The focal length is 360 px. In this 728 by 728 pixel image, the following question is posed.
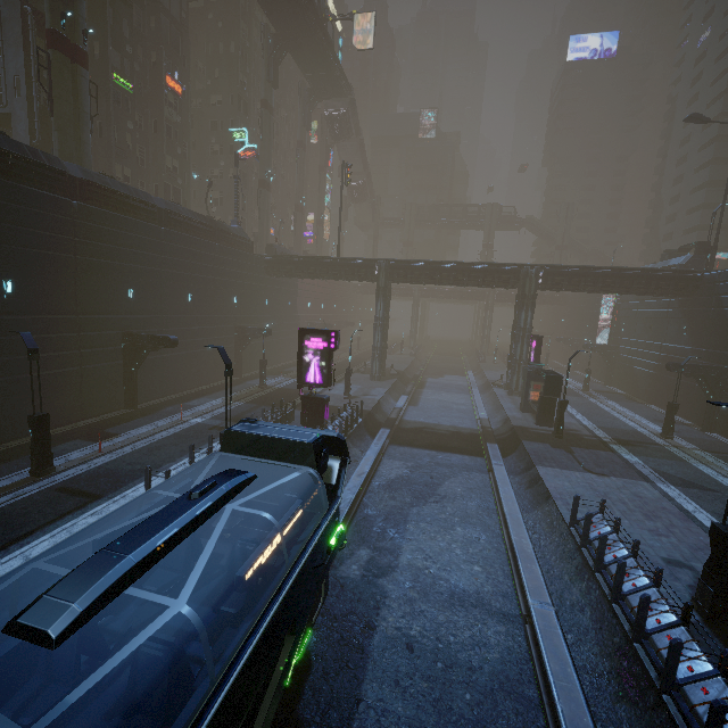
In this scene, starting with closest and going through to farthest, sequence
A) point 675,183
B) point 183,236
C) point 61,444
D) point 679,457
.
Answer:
point 61,444
point 679,457
point 183,236
point 675,183

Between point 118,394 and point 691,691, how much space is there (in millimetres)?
27433

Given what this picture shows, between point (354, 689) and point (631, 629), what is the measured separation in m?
6.85

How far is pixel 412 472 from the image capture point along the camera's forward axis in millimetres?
19359

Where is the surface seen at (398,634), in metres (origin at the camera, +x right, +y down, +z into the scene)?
(0.92, 7.16, 9.64)

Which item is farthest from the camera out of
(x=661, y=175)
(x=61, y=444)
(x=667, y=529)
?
(x=661, y=175)

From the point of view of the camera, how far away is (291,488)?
7.32 m

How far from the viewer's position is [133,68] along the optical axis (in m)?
32.3

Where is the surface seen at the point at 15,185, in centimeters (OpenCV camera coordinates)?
(-1576, -805, 1645)

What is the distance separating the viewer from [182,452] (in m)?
17.4

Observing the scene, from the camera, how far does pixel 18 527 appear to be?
36.9 feet

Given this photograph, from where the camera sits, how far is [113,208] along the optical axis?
21672 mm

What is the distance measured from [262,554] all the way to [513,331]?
35.8 m

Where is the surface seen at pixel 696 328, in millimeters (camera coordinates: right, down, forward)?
(27436, -2955, 30016)

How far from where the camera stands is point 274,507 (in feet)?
24.5

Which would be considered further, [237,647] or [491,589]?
[491,589]

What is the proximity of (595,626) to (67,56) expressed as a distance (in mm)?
37171

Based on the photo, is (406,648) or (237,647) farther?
(406,648)

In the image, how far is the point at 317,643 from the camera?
923 cm

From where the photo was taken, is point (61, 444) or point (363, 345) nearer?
point (61, 444)

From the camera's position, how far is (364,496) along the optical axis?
54.4ft

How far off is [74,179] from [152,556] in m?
23.3

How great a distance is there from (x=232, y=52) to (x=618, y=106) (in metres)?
80.6
